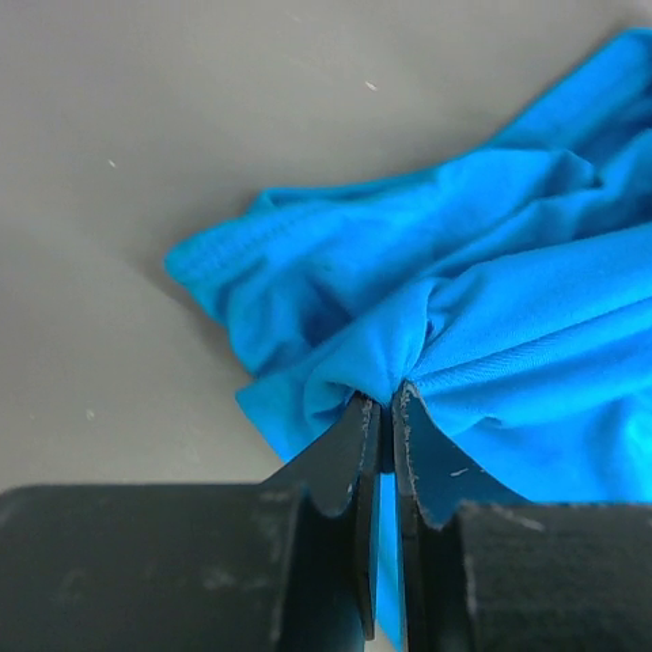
- What's the sideways correction so the jaws line up with the blue cloth near column 586, row 285?
(A) left by 5.9 centimeters (B) right by 5.9 centimeters
- B
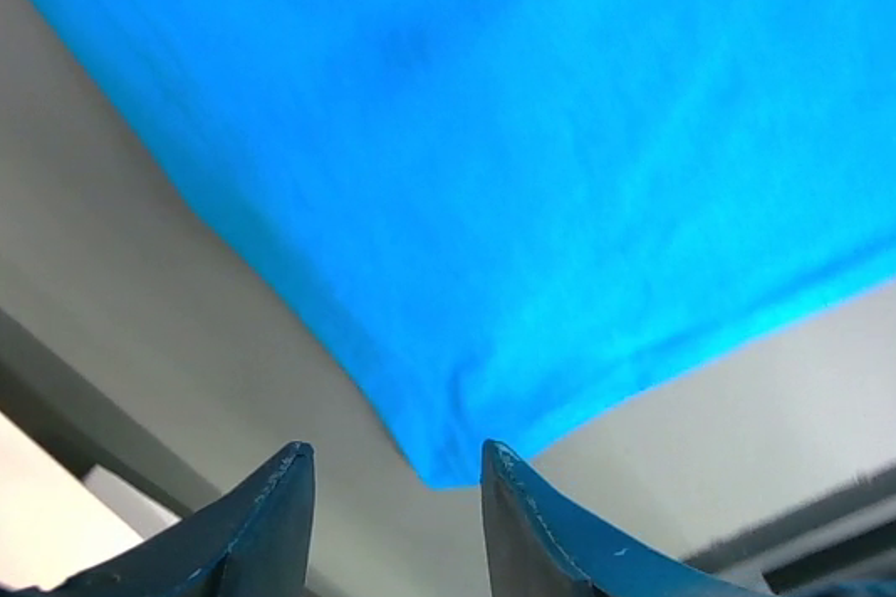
- What's the sideways correction so the jaws line up with the blue cloth near column 529, row 190?
(A) right by 3.4 centimeters (B) left by 3.4 centimeters
- A
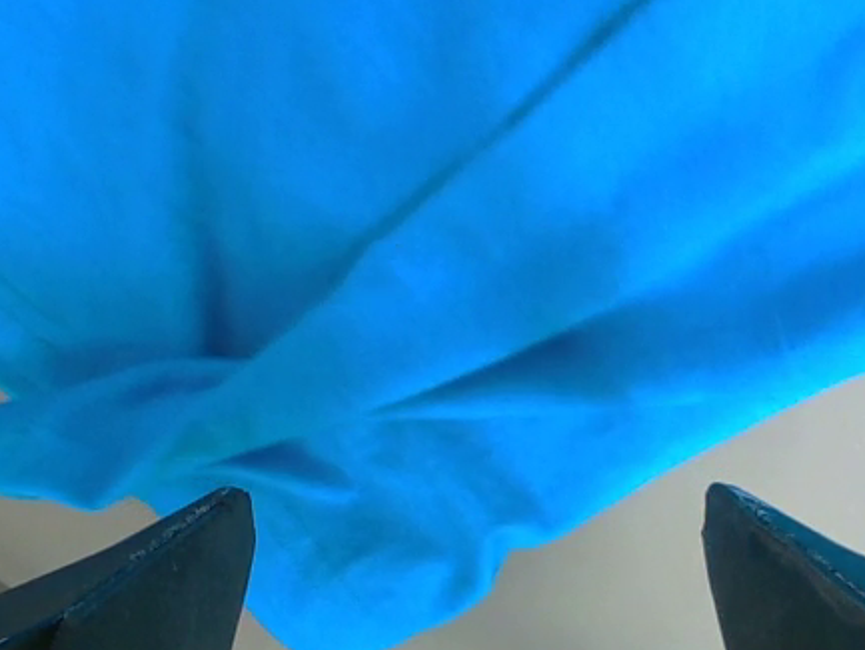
- What's the sideways correction so the jaws line up with the blue cloth near column 416, row 235?
- left by 1.2 centimeters
